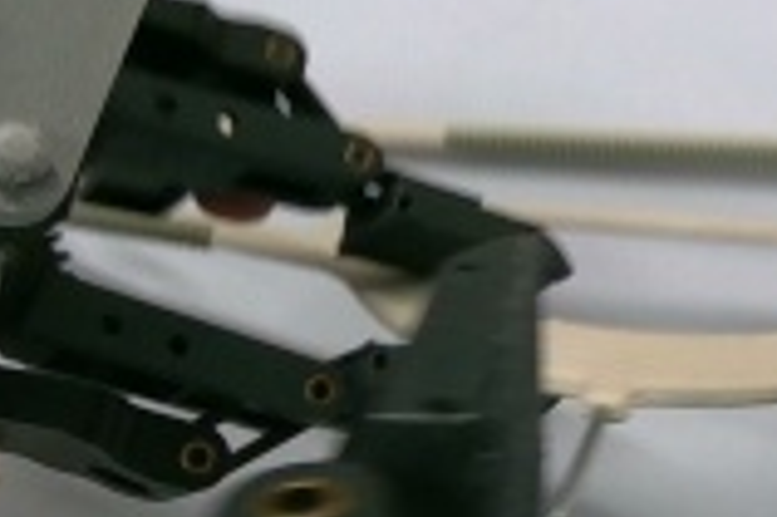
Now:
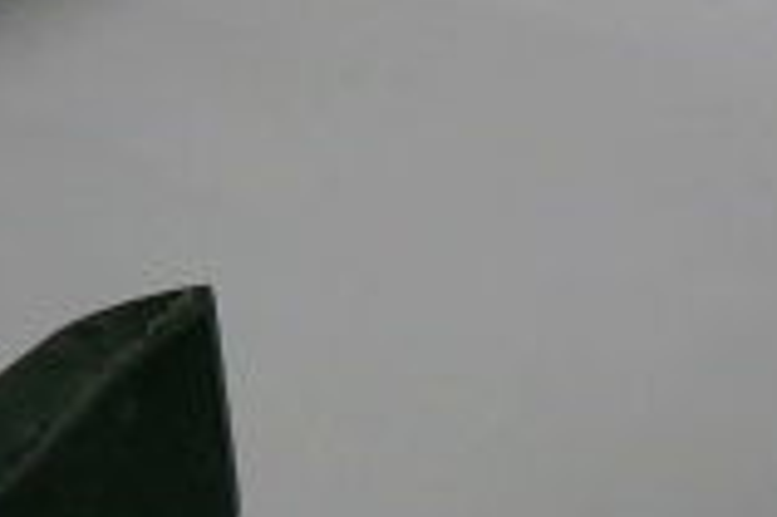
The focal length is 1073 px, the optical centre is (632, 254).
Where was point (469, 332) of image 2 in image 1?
[686, 455]
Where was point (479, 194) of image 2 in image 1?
[651, 260]
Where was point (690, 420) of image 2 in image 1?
out of view
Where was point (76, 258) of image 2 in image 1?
hidden
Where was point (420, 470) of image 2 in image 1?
out of view
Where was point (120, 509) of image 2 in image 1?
on the gripper
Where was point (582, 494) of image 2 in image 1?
out of view
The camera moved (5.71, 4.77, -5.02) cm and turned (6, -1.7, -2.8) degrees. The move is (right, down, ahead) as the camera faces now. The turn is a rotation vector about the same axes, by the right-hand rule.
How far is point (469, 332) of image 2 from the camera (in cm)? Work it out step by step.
Match in image 1: (686, 455)
Lens distortion: small
Corrected for the turn = (686, 455) rotated by (-6, 1.7, 2.8) degrees = (707, 578)
Shift in y = 578 − 332 = 246 px
Pixels from centre = 578 − 254 = 324 px
Depth = (focal length × move down − pixels from centre × move ahead) ÷ shift = (1073 × 4.77 − 324 × (-5.02)) ÷ 246 = (5118.21 − (-1626.48)) ÷ 246 = 6744.69 ÷ 246 = 27.4 cm
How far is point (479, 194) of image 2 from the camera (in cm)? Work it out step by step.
Match in image 1: (651, 260)
Lens distortion: small
Corrected for the turn = (651, 260) rotated by (-6, 1.7, 2.8) degrees = (680, 375)
Shift in x = 680 − 479 = 201 px
Pixels from centre = 680 − 632 = 48 px
Depth = (focal length × move right − pixels from centre × move ahead) ÷ shift = (1073 × 5.71 − 48 × (-5.02)) ÷ 201 = (6126.83 − (-240.96)) ÷ 201 = 6367.79 ÷ 201 = 31.7 cm
